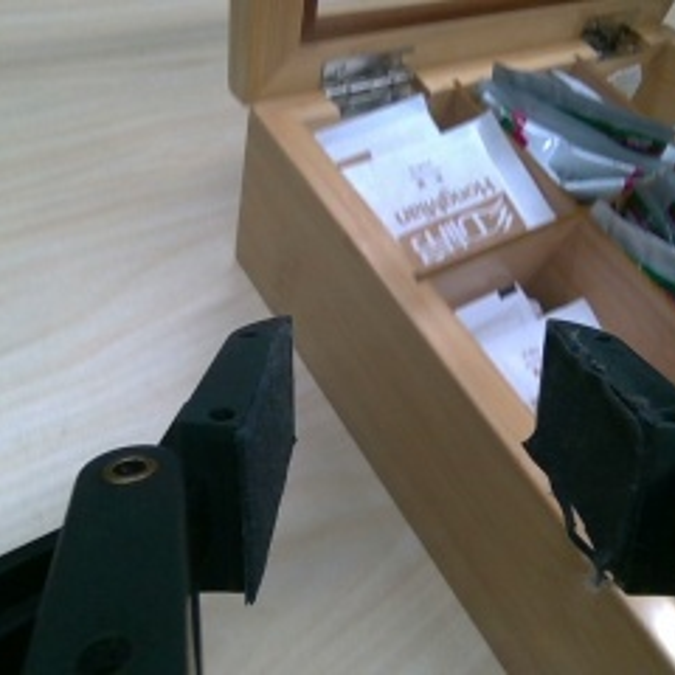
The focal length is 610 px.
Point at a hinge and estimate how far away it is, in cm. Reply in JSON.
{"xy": [367, 77], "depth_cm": 21.2}
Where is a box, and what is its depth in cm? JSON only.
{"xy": [437, 417], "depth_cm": 16.7}
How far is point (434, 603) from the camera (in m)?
0.193
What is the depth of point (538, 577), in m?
0.155
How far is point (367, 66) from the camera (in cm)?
21.0
